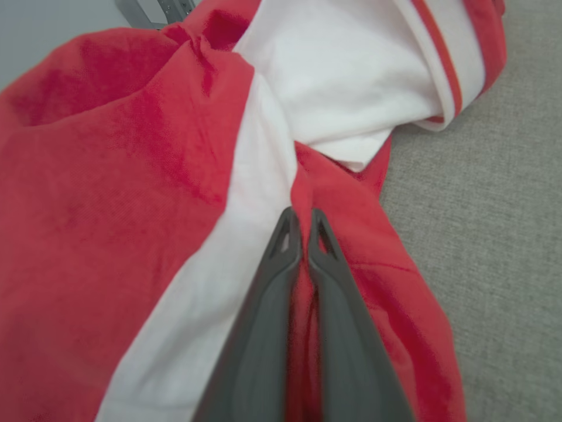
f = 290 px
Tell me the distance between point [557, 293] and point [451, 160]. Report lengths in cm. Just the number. 5.4
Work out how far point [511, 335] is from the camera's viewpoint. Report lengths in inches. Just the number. 3.1
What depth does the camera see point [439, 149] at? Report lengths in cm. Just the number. 10.8
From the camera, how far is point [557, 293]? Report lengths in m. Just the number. 0.081
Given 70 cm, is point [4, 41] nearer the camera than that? yep
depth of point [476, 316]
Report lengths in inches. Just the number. 3.3
